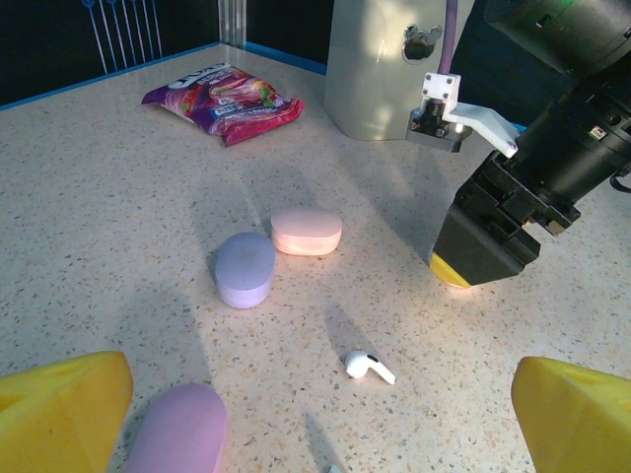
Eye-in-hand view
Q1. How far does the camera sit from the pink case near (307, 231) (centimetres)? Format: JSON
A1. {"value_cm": 30.4}

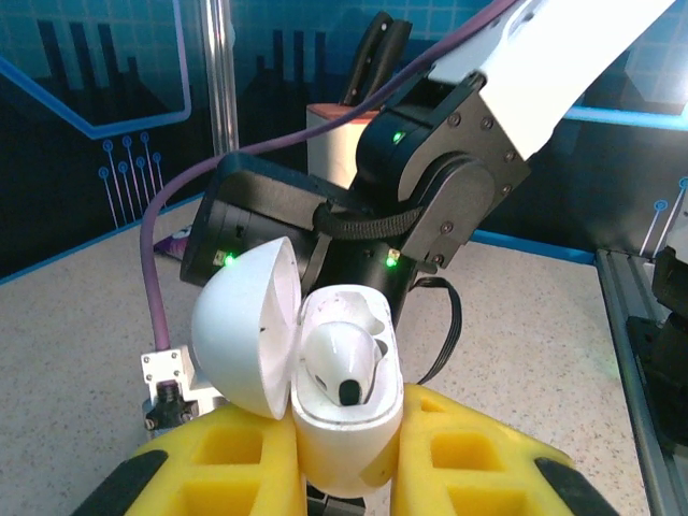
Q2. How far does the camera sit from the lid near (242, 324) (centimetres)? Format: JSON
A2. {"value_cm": 6.5}

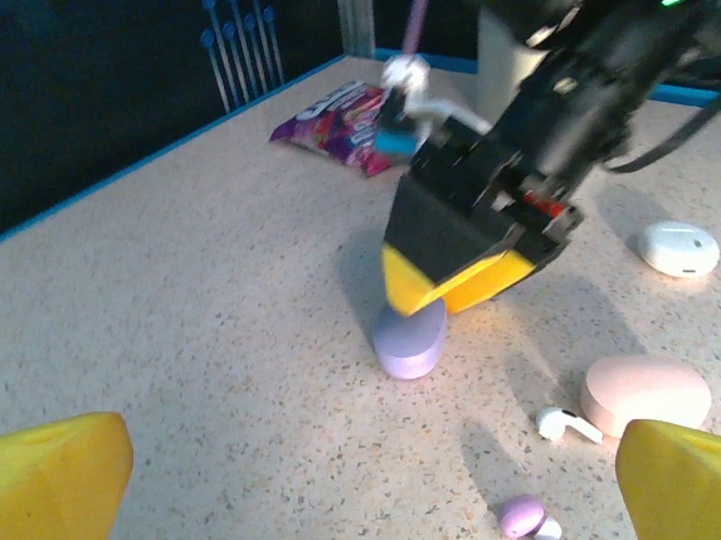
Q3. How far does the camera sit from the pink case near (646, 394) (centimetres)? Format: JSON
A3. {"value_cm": 24.1}

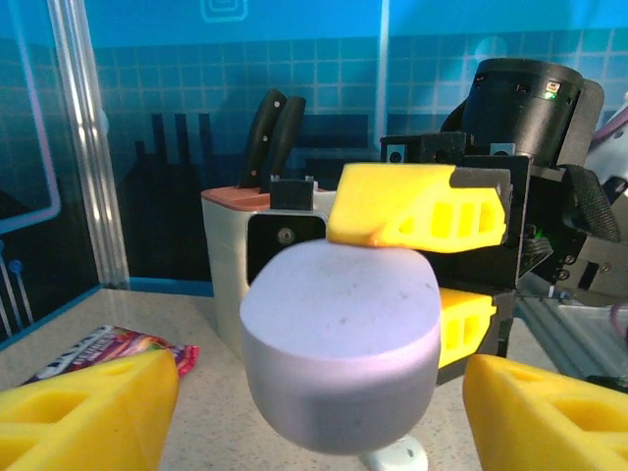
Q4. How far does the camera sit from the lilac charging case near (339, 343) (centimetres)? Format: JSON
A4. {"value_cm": 6.2}

